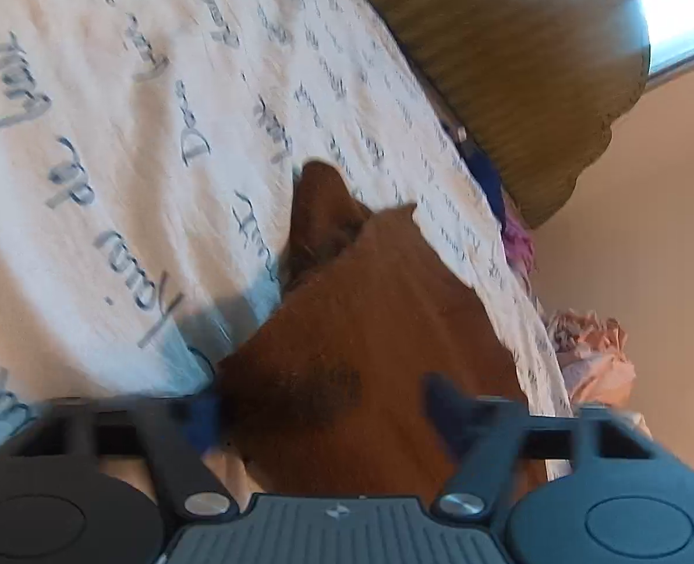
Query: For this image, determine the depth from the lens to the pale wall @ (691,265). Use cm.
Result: The camera is 172.1 cm from the pale wall @ (691,265).
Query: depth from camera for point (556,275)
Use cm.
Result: That's 212.6 cm.
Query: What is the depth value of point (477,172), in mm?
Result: Looks like 998 mm.
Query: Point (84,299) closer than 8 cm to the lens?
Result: No.
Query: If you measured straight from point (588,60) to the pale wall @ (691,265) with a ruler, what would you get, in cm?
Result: 130.4 cm or so.
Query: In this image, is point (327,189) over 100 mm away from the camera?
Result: Yes.
